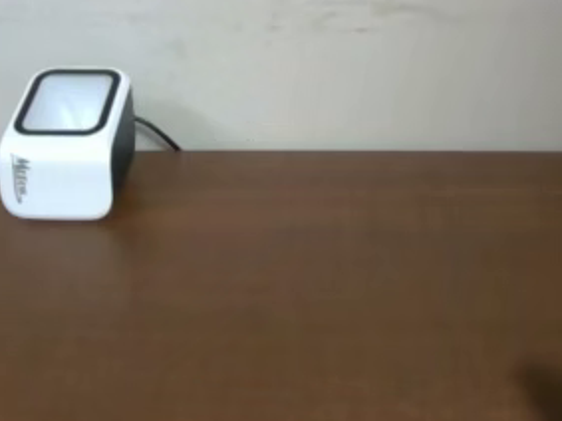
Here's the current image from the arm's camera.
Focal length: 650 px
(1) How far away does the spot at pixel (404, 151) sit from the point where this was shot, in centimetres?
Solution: approx. 62.9cm
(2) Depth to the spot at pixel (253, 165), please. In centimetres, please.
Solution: approx. 60.1cm
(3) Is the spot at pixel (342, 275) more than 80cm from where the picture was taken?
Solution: nope
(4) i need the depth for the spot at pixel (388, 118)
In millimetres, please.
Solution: approx. 623mm
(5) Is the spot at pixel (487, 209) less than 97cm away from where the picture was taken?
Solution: yep
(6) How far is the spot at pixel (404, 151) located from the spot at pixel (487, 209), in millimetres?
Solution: approx. 127mm
